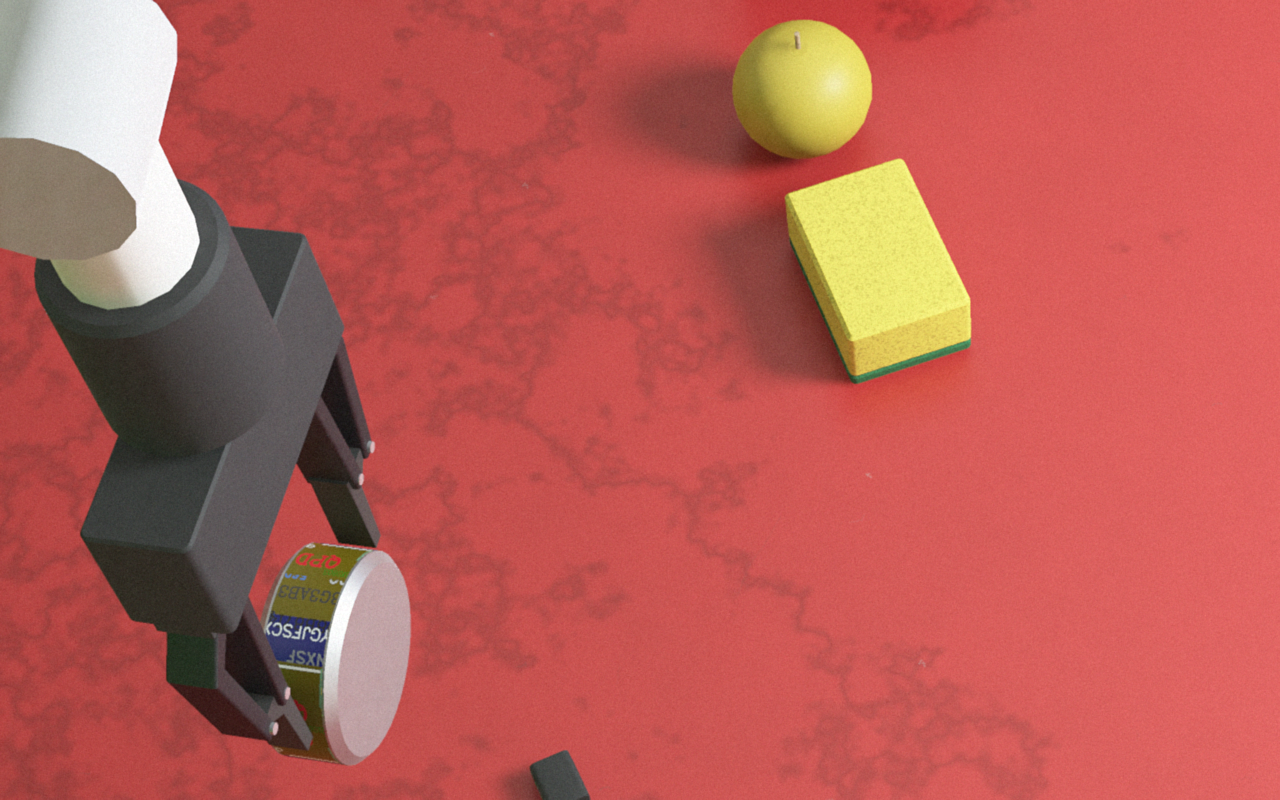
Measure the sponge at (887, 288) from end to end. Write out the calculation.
Actual span ≈ 9.7 cm
Endpoints: (838, 178), (920, 363)
Span in pixels = √((920 − 838)² + (363 − 178)²) = 202 px
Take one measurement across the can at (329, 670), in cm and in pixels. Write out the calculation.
Actual span ≈ 8.4 cm
Endpoints: (318, 760), (346, 546)
Span in pixels = √((346 − 318)² + (760 − 546)²) = 216 px
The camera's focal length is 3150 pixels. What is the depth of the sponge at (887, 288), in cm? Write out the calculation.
Depth = focal length × actual span / span in pixels = 3150 × 9.7 / 202 = 151.3 cm
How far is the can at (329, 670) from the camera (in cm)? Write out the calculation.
Depth = focal length × actual span / span in pixels = 3150 × 8.4 / 216 = 122.5 cm
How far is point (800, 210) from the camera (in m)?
1.48
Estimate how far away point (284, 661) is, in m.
1.20
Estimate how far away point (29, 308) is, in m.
1.54
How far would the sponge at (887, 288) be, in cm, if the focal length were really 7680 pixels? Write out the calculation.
Depth = focal length × actual span / span in pixels = 7680 × 9.7 / 202 = 368.8 cm
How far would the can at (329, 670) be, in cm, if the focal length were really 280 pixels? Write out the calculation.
Depth = focal length × actual span / span in pixels = 280 × 8.4 / 216 = 10.9 cm
